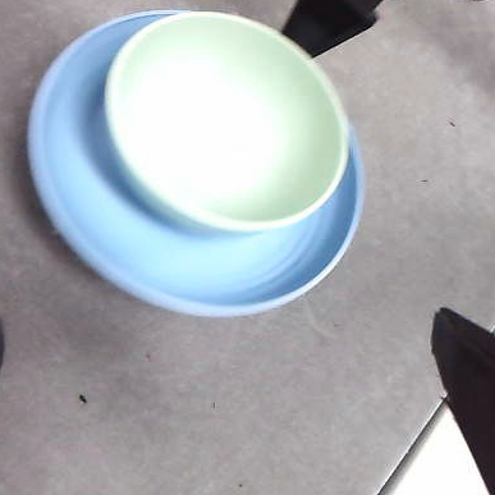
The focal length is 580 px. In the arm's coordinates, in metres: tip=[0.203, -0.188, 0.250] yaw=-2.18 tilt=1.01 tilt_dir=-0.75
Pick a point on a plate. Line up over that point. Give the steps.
Plate: at (174, 252)
Spot straight below the gripper: below the image
Gap right in the image ≈ 0.011 m
Gap up in the image ≈ 0.120 m
Image right, in the arm's axes = (cos(yaw), sin(yaw)) = (cos(-2.18), sin(-2.18)) = (-0.572, -0.820)
Image up, in the arm's axes = (-sin(yaw), cos(yaw)) = (0.820, -0.572)
Move = gap right * image right + gap up * image up = 0.011 * (-0.572, -0.820) + 0.120 * (0.820, -0.572) = (0.092, -0.078) m
Target = tip + move = (0.203, -0.188) + (0.092, -0.078) = (0.295, -0.266) m
Distance to move = sqrt(0.092^2 + (-0.078)^2) = 0.121 m
Already lined up (within 0.02 m)? 0.121 >= 0.02, so no
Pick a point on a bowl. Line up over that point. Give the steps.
Bowl: at (224, 117)
Spot straight below the gripper: below the image
Gap right in the image ≈ 0.035 m
Gap up in the image ≈ 0.211 m
Image right, in the arm's axes = (cos(yaw), sin(yaw)) = (cos(-2.18), sin(-2.18)) = (-0.572, -0.820)
Image up, in the arm's axes = (-sin(yaw), cos(yaw)) = (0.820, -0.572)
Move = gap right * image right + gap up * image up = 0.035 * (-0.572, -0.820) + 0.211 * (0.820, -0.572) = (0.153, -0.149) m
Target = tip + move = (0.203, -0.188) + (0.153, -0.149) = (0.356, -0.337) m
Distance to move = sqrt(0.153^2 + (-0.149)^2) = 0.214 m
Already lined up (within 0.02 m)? 0.214 >= 0.02, so no
